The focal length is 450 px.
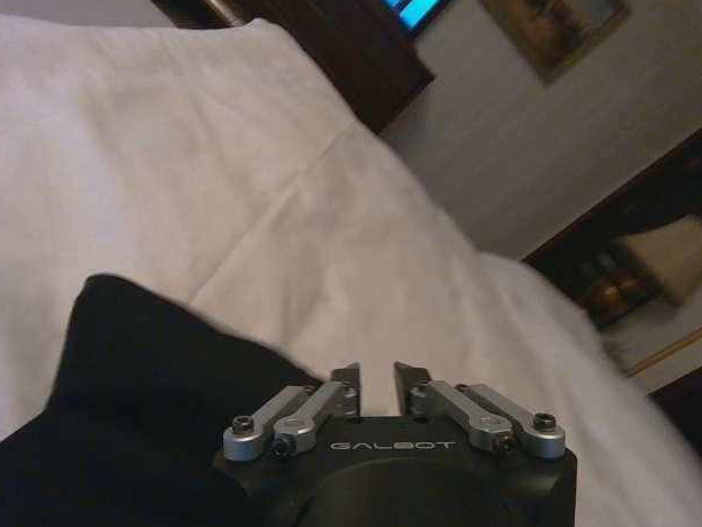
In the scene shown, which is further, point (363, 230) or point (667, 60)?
point (667, 60)

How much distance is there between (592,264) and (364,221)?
3.069 m

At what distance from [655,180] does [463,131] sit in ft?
4.547

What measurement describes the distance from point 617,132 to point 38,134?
3.622 metres

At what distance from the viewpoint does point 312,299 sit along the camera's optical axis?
455 millimetres

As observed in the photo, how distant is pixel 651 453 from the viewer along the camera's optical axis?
85.0 centimetres

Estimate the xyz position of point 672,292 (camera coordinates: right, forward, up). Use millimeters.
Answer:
(1510, 2089, -137)

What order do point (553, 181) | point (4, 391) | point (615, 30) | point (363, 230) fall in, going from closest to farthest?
point (4, 391) < point (363, 230) < point (615, 30) < point (553, 181)

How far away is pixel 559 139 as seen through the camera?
10.542 feet

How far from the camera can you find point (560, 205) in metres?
3.412

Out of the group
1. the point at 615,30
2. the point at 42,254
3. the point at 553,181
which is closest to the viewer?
the point at 42,254

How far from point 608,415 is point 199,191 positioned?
922mm

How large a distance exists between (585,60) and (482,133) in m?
0.780

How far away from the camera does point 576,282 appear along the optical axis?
3301 mm

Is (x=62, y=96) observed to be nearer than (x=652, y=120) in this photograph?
Yes

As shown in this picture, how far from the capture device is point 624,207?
10.591 feet

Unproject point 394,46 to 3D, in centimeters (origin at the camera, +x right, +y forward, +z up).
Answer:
(24.8, 258.6, 123.1)

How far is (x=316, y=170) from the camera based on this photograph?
695mm

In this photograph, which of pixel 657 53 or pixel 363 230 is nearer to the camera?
pixel 363 230

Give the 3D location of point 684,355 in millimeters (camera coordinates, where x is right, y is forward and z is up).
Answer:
(1508, 2007, -417)

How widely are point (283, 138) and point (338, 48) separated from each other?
2191 millimetres

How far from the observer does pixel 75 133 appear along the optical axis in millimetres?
344

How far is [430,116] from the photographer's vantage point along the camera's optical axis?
321.7 cm
